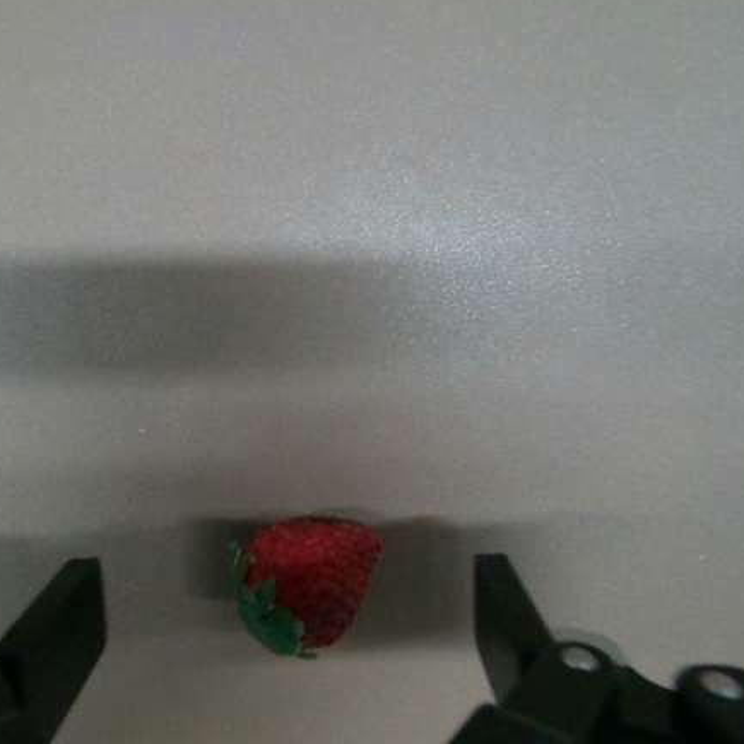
grip width for the red strawberry near (301, 577) (centimetres): 3.1
range to the red strawberry near (301, 577) (centimetres): 15.2
